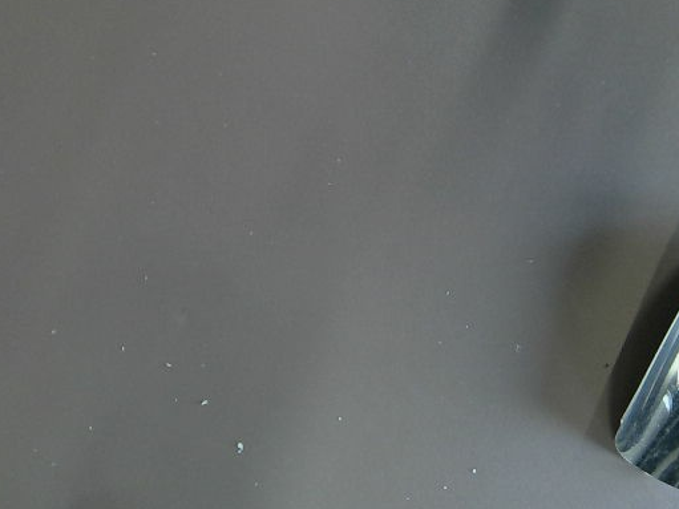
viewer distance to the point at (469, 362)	11.7 in
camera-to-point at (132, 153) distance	11.7 in
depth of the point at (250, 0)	11.7 in
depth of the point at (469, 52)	11.8 in
